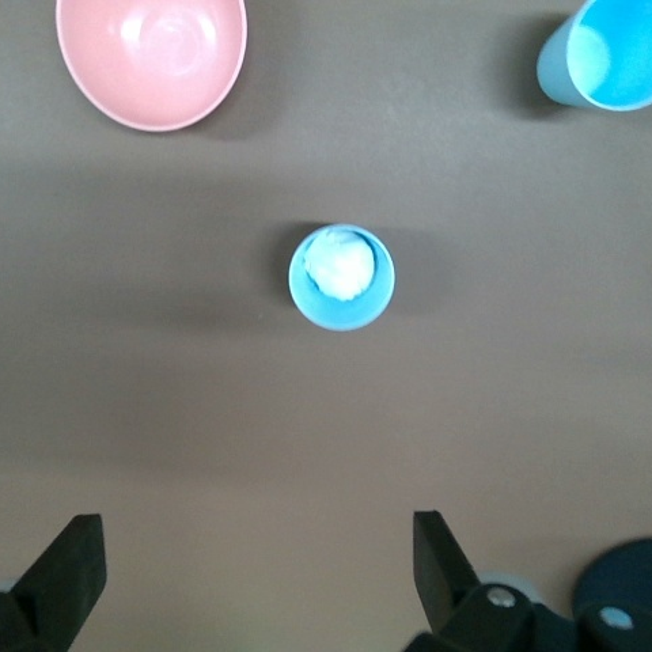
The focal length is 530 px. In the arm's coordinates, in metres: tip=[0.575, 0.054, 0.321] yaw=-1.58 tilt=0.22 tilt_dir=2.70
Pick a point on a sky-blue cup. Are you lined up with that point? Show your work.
Sky-blue cup: at (622, 53)
Where the gripper would land: (310, 293)
Offset right in the image ≈ 0.224 m
Offset up in the image ≈ 0.179 m
Image right, in the arm's axes = (cos(yaw), sin(yaw)) = (cos(-1.58), sin(-1.58)) = (-0.009, -1.000)
Image up, in the arm's axes = (-sin(yaw), cos(yaw)) = (1.000, -0.009)
Move = offset right × image right + offset up × image up = 0.224 × (-0.009, -1.000) + 0.179 × (1.000, -0.009) = (0.177, -0.226) m
Target = tip + move = (0.575, 0.054) + (0.177, -0.226) = (0.752, -0.172) m
Length of the move = √(0.177² + (-0.226)²) = 0.287 m
Lined up (within 0.02 m)? 0.287 ≥ 0.02, so no
